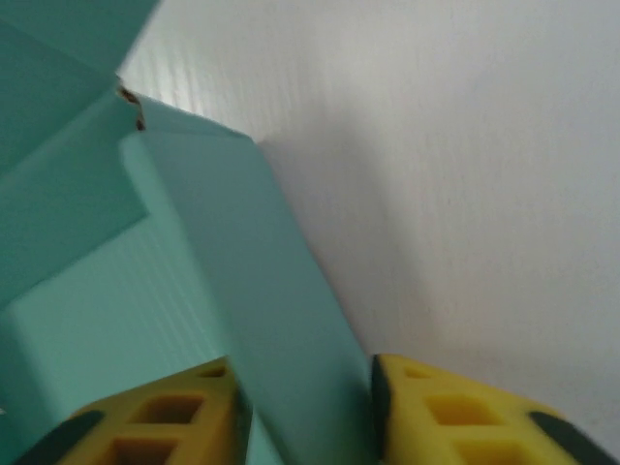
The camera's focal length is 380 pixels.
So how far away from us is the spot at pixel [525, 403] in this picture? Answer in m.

approx. 0.067 m

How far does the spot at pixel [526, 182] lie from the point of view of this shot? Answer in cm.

approx. 9.4 cm

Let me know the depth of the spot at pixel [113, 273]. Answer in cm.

approx. 14.4 cm

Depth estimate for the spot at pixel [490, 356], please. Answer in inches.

approx. 4.0 in

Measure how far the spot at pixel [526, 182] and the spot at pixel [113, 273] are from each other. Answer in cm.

approx. 14.2 cm

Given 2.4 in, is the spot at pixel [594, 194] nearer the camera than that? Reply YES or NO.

NO

